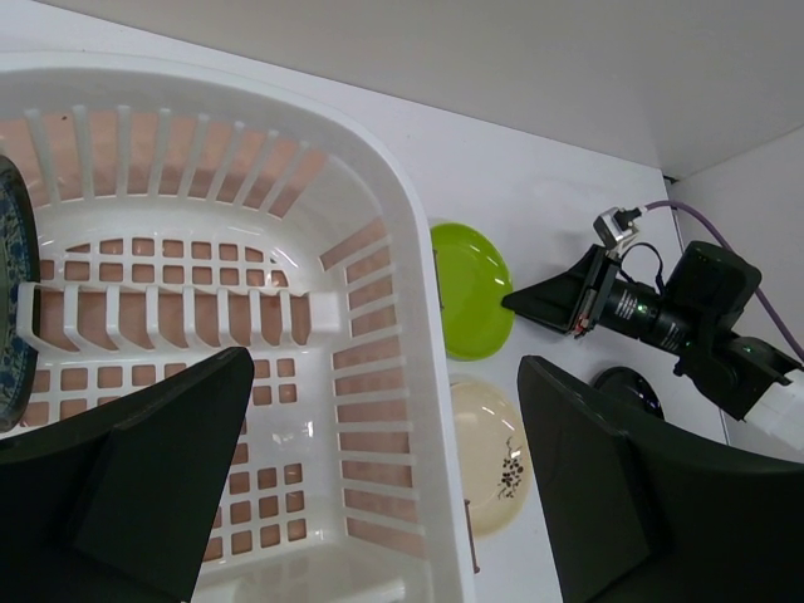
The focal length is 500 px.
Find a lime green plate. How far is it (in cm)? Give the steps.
Location: (472, 270)
Opposite edges: (467, 227), (483, 356)
Apparent size = sqrt((483 - 467)**2 + (356 - 227)**2) = 130 px
True size ~ 14.7 cm
Distance from the camera = focal length * true size / apparent size = 500 * 14.7 / 130 = 56.5 cm
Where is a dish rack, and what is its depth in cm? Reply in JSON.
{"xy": [216, 210], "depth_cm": 40.7}
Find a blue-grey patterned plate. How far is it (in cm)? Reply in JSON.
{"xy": [18, 226], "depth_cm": 31.4}
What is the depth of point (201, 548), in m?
0.12
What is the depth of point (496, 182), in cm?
62.5
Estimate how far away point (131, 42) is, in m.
0.43
